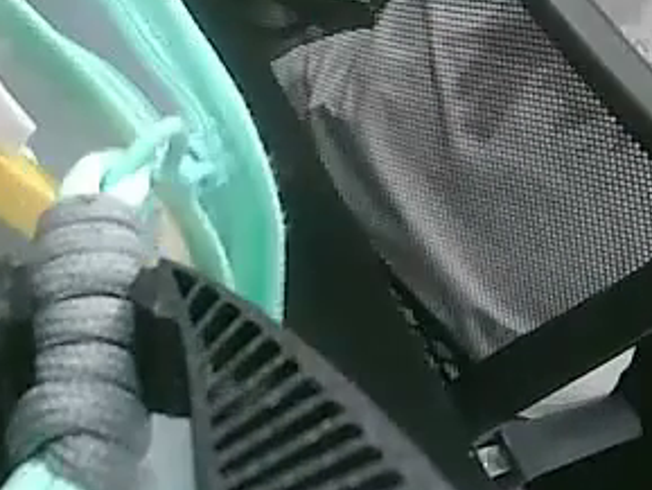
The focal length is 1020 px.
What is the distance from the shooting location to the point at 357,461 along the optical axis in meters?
0.099

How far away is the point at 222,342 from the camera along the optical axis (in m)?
0.114

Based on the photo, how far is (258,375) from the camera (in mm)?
108

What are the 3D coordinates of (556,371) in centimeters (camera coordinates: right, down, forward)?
(13.5, 7.4, 65.6)

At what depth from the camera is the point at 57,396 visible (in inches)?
4.68

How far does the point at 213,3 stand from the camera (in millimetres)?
641

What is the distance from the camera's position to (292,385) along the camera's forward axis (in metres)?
0.107

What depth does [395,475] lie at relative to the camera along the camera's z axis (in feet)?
0.320

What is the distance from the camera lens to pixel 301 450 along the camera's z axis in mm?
99

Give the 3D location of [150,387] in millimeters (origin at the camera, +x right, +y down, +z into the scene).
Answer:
(-21, 18, 126)

